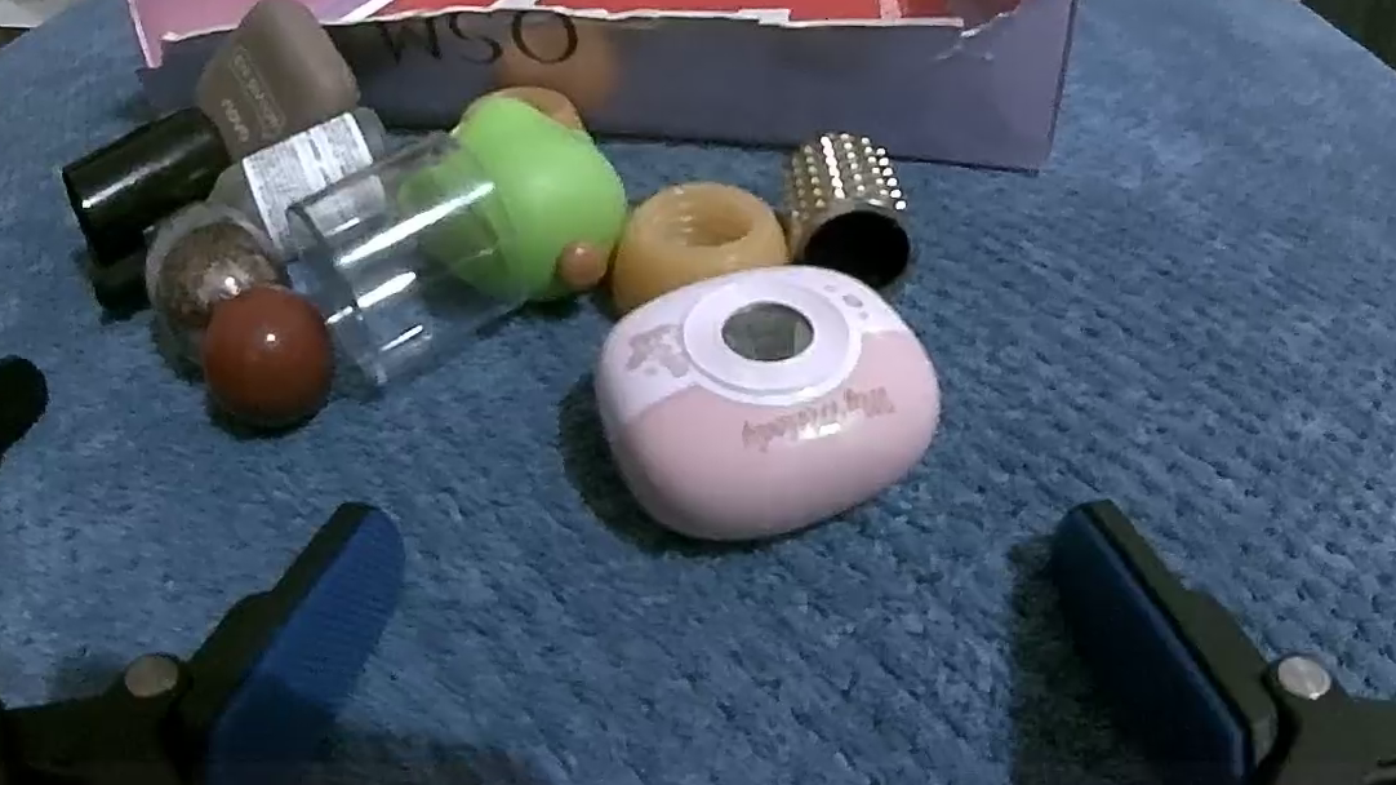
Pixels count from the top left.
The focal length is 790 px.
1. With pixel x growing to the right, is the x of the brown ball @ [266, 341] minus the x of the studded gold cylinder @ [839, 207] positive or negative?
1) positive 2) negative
2)
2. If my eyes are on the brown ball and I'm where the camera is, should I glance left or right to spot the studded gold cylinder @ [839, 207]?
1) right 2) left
1)
